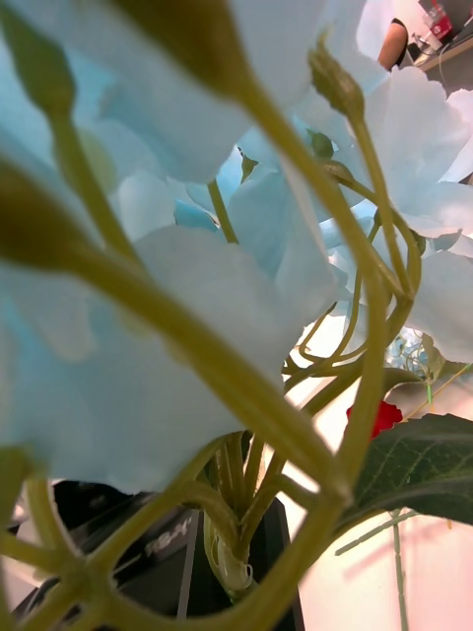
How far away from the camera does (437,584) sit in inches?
14.39

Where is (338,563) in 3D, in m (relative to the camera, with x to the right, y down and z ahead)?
(0.126, 0.292, 0.453)

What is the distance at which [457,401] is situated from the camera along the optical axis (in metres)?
0.480

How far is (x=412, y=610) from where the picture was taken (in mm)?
366

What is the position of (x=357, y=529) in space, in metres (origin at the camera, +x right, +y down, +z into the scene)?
(0.152, 0.257, 0.464)

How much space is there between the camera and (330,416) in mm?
640

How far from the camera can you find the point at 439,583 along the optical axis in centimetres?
36.5

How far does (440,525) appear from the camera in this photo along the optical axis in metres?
0.397

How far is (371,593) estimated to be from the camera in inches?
15.88

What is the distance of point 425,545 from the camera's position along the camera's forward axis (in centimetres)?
39.5

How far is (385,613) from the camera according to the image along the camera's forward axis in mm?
380

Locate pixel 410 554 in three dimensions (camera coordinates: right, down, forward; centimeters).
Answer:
(18.7, 24.8, 40.0)
